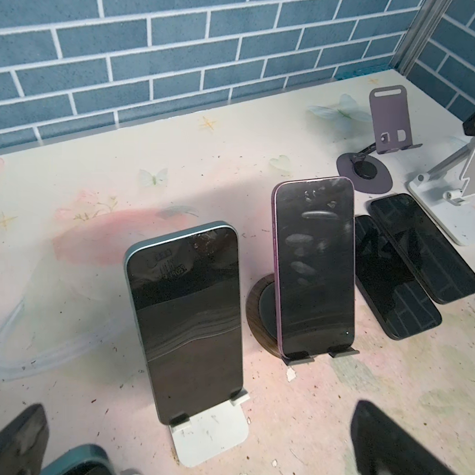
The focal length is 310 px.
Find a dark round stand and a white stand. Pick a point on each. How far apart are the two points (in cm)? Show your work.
Dark round stand: pixel (261, 313), depth ≈ 32.1 cm
White stand: pixel (209, 434), depth ≈ 26.3 cm
Offset in the image plane ≈ 10.0 cm
Depth offset = 32.1 − 26.3 = 5.8 cm
Distance = √(offset in the image plane² + depth offset²) = √(10.0² + 5.8²) = 11.6 cm
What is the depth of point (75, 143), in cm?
44.8
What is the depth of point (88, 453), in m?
0.119
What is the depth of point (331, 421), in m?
0.282
